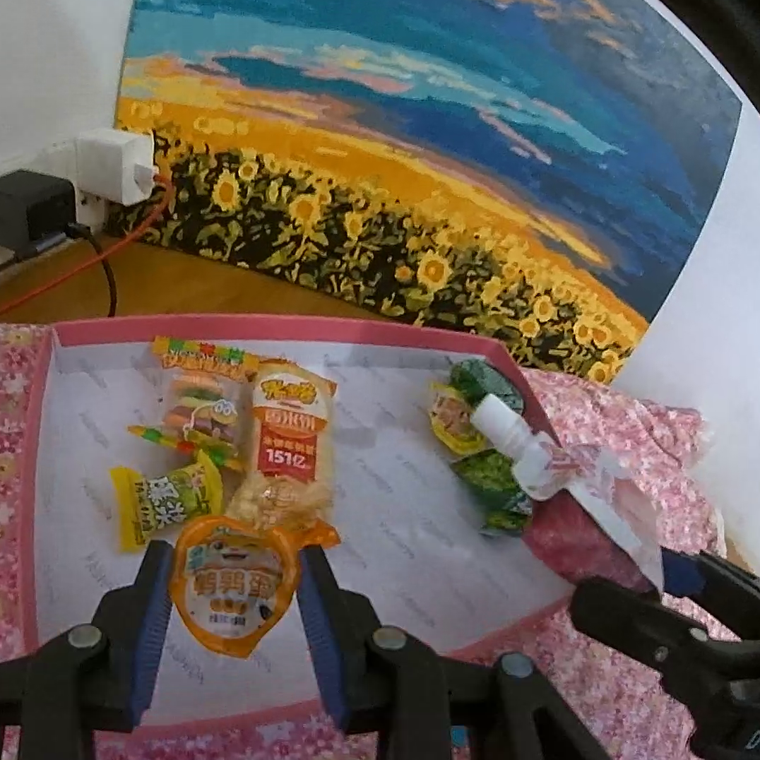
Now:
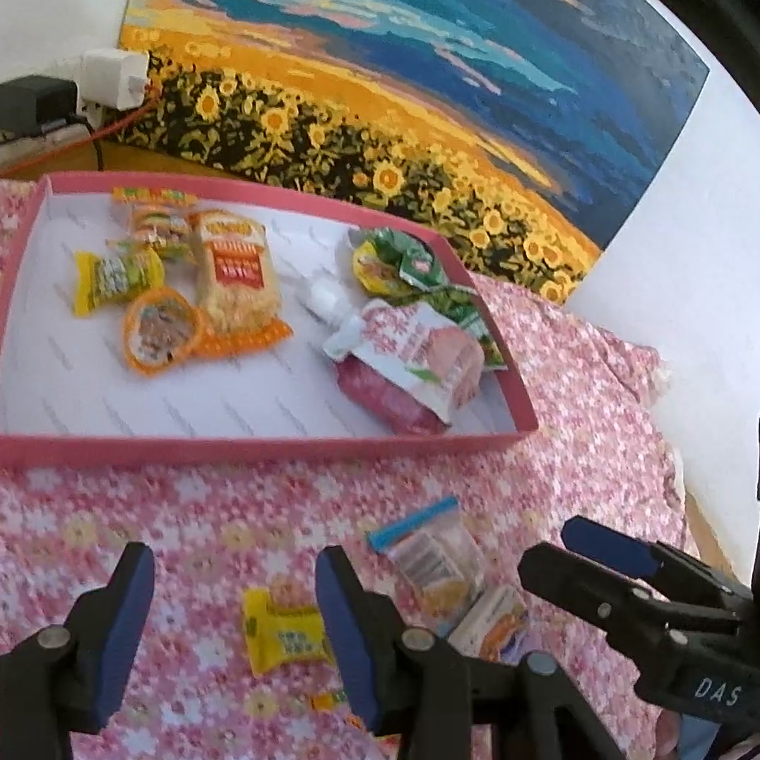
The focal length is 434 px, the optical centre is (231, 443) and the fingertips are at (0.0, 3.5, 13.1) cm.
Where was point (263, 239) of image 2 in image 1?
[327, 406]
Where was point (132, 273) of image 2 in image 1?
[187, 498]
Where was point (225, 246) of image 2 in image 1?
[279, 418]
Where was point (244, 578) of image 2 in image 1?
out of view
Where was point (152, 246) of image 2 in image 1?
[200, 444]
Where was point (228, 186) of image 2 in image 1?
[273, 321]
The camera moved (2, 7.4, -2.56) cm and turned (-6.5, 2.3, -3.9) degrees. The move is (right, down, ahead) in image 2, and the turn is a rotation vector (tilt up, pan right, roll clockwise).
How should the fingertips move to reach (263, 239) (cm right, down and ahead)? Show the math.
Same point in image 1: (327, 406)
Lens distortion: too large to triangulate
Estimated depth ≈ 22.5 cm
Right of the camera ≈ 1.8 cm
Down from the camera ≈ -11.5 cm
From the fingertips = (right, down, depth) - fingertips = (1.8, -11.5, 22.5) - (0.0, 3.5, 13.1) = (1.8, -15.0, 9.4) cm
If I closed now, would that point be between the fingertips? no
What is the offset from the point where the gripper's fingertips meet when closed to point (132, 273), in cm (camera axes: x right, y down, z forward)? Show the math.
Same point in image 1: (187, 498)
Lens distortion: too large to triangulate
Estimated depth ≈ 19.1 cm
Right of the camera ≈ -4.7 cm
Down from the camera ≈ -8.1 cm
From the fingertips = (right, down, depth) - fingertips = (-4.7, -8.1, 19.1) - (0.0, 3.5, 13.1) = (-4.7, -11.6, 6.0) cm
If I closed now, would that point be between the fingertips? no
